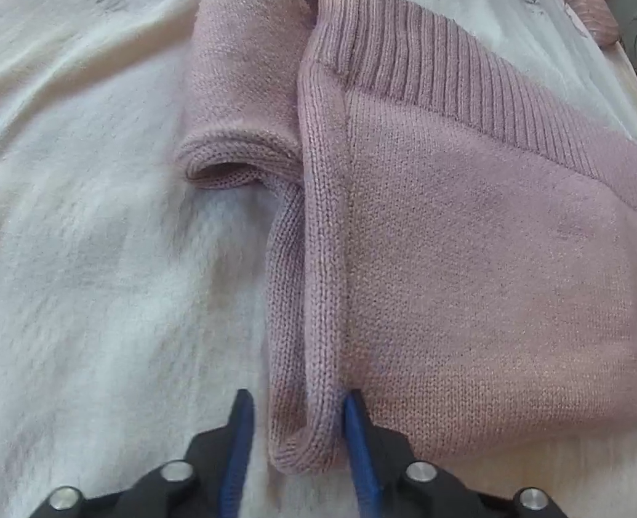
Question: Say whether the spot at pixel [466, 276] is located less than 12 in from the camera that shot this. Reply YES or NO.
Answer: YES

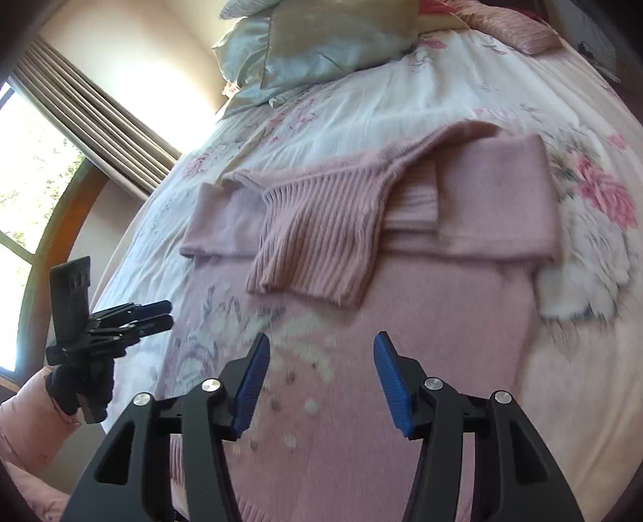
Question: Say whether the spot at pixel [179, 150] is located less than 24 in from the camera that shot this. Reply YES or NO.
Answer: NO

